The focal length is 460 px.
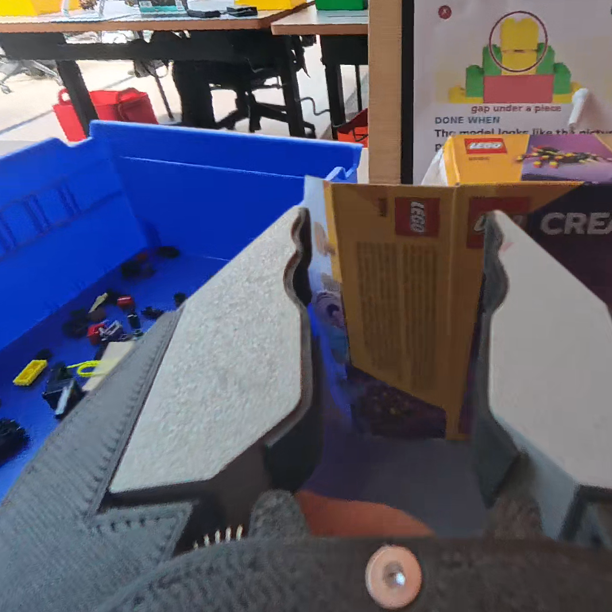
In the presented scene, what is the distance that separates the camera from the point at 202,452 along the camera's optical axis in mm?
74

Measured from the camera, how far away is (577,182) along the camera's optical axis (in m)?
0.132

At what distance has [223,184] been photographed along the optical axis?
338 mm

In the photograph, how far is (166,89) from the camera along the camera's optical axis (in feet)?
11.885

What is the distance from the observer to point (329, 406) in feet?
0.855

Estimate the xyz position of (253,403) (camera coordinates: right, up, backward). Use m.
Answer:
(-0.007, -0.015, -0.079)

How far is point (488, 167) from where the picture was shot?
14.8cm

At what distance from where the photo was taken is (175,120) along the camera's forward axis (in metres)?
3.072

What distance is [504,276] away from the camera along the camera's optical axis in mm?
95

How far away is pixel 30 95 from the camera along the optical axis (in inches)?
160.06

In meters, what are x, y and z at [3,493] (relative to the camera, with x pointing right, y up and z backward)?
(-0.131, -0.081, -0.255)

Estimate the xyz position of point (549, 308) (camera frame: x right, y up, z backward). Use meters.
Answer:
(0.049, 0.000, -0.085)
